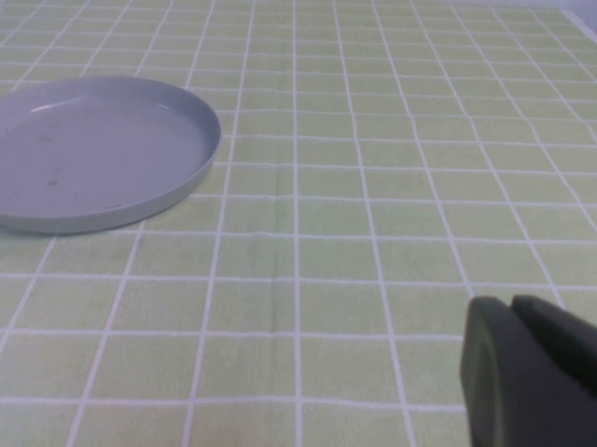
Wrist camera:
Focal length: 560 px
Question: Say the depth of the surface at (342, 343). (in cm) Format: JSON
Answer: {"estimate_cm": 29.0}

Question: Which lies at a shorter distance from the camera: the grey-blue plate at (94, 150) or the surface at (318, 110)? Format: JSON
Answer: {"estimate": "grey-blue plate at (94, 150)"}

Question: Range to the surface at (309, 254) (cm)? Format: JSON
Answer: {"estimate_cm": 34.2}

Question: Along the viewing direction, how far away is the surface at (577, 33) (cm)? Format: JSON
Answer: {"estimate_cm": 65.0}

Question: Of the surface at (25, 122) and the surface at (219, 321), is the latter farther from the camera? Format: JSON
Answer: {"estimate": false}

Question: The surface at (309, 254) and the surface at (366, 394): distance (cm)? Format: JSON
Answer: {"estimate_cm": 10.1}

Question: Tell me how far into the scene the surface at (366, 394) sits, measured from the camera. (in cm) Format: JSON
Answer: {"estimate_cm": 26.7}

